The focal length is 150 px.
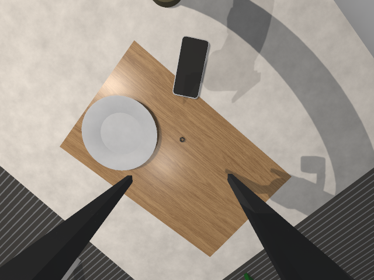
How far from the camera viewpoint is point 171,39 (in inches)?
14.69

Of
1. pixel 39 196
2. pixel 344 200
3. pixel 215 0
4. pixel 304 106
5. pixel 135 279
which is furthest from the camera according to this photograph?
pixel 344 200

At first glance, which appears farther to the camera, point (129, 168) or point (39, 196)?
point (39, 196)

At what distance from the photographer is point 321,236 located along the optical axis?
1.232m

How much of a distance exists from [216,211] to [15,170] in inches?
23.90

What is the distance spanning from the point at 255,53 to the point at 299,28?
119 millimetres

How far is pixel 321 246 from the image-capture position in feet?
4.095

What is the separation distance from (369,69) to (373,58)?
2.5 cm

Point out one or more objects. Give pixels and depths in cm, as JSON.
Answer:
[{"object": "plate", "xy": [119, 132], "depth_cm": 40.8}, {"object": "phone", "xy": [190, 67], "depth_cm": 37.5}]

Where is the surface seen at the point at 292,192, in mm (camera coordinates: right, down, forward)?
(312, 154, 437)

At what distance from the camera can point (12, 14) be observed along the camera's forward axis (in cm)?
36.7

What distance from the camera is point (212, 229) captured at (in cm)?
45.9

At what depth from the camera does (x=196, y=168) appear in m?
0.428

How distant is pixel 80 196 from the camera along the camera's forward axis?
1.463 ft

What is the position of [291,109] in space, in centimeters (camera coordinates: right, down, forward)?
(28.1, -8.1, 39.9)

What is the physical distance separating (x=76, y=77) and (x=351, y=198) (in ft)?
6.194

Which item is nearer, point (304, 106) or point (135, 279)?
point (304, 106)

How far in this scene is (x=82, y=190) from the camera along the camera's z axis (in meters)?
0.443
